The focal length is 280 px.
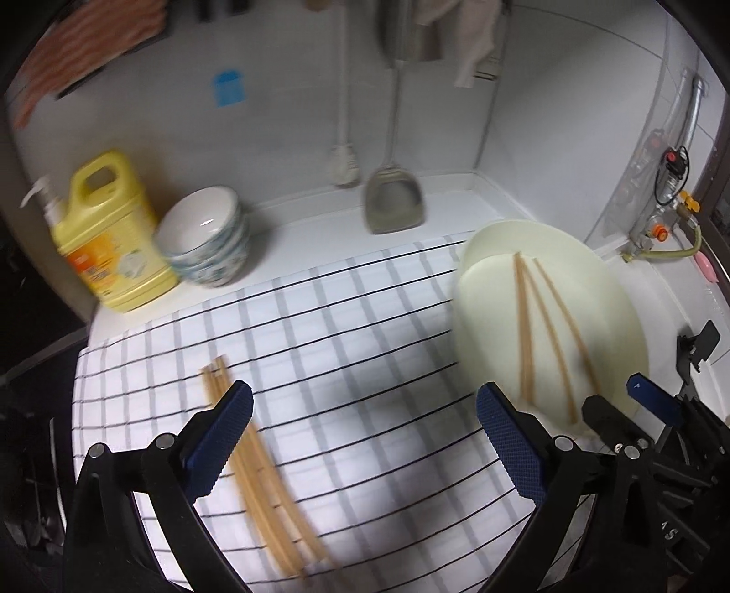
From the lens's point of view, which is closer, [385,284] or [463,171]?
[385,284]

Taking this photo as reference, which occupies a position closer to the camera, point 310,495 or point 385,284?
point 310,495

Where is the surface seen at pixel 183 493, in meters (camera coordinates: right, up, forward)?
(-0.044, -0.045, 0.045)

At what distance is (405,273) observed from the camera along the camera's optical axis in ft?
1.15

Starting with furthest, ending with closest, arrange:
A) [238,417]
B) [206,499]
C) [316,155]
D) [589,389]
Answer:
[316,155] → [589,389] → [206,499] → [238,417]

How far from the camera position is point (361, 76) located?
27.4 centimetres

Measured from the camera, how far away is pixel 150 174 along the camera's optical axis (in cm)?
25.5

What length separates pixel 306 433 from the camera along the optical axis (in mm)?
242

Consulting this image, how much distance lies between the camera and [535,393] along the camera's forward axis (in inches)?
9.66

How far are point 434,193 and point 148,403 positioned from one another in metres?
0.55

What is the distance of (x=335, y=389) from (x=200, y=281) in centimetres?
20.6

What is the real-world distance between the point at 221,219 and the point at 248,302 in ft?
0.35

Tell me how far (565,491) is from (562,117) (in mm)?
451

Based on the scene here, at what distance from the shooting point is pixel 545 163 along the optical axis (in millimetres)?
331

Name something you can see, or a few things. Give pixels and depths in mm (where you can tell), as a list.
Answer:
- hose [674,255]
- checked cloth [347,329]: 309 mm
- cream basin [475,260]: 336 mm
- metal spatula [395,205]: 365 mm
- yellow detergent bottle [110,242]

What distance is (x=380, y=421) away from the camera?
0.25m

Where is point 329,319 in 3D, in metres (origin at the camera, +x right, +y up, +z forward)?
(-0.040, -0.016, 0.314)

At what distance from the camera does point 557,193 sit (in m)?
0.33
